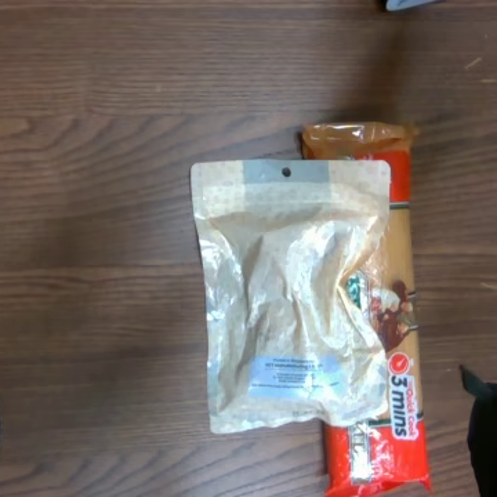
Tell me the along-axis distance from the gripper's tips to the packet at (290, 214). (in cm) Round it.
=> 28 centimeters.
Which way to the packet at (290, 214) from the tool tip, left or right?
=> Right.
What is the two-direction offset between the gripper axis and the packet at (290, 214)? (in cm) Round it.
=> 5 centimeters right; 7 centimeters down.
